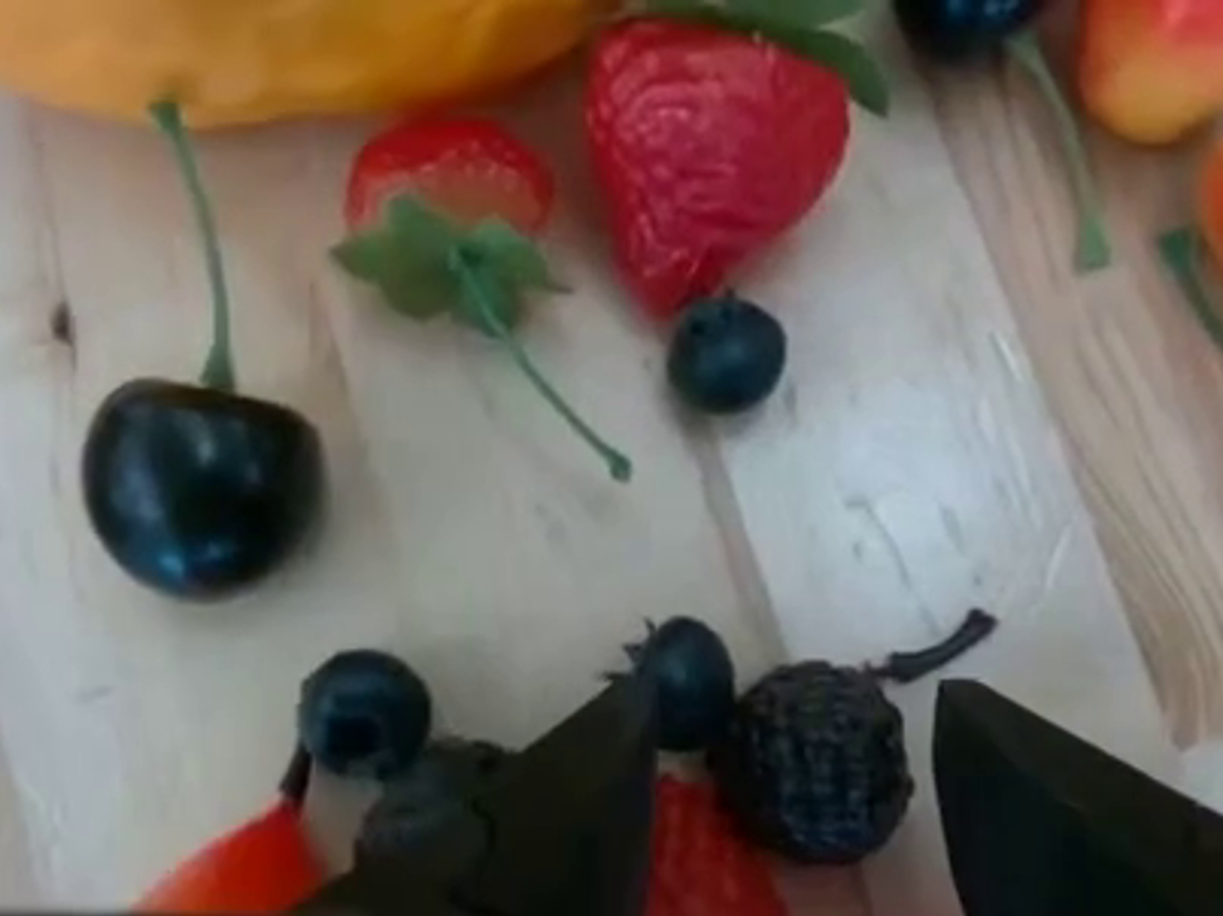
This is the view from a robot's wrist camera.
To get the knobbly blackberry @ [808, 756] centred in the shot as soon as possible, should the camera turn left or right?
right
Which side of the photo is the knobbly blackberry on, left or right?
right
